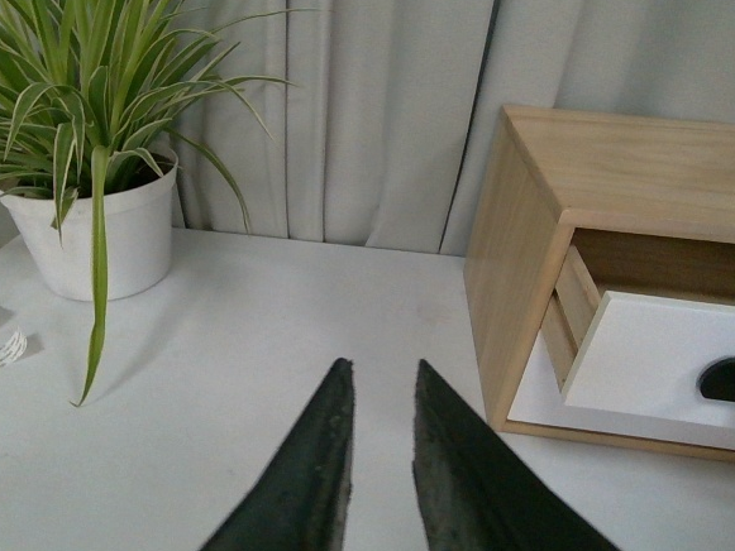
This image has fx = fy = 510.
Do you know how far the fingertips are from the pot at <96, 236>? Estimated at 36.6 centimetres.
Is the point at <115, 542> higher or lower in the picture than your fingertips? The point at <115, 542> is lower in the picture.
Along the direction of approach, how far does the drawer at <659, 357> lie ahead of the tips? Close to 13.4 centimetres.
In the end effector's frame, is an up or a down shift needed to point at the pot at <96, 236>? In the end effector's frame, pointing straight at the pot at <96, 236> requires the gripper to move down.
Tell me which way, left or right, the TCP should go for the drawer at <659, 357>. Pretty sure it's right.
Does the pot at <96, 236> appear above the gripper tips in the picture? Yes.
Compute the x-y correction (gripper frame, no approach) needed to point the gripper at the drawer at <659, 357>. You'd move 16.8 centimetres to the right and 10.0 centimetres down.
